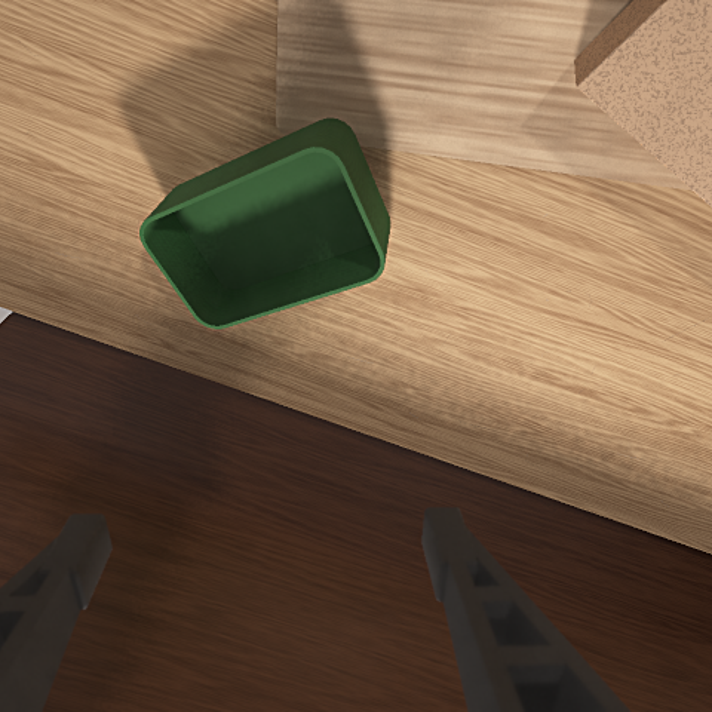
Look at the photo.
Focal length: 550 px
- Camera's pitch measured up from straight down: 40 deg
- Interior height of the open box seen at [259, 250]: 5 centimeters
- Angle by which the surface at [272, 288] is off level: 90 deg
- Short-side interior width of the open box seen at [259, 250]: 9 centimeters
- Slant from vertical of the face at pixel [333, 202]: 90 deg
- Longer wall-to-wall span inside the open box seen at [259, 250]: 14 centimeters
